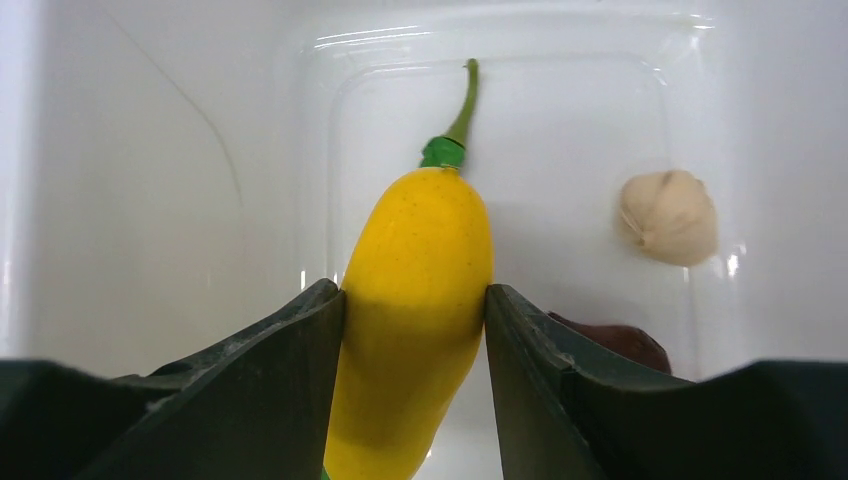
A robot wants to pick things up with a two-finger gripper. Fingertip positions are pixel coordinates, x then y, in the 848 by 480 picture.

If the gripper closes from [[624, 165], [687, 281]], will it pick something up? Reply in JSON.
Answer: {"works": true}

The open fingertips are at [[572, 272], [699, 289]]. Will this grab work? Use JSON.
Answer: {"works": false, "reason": "slips"}

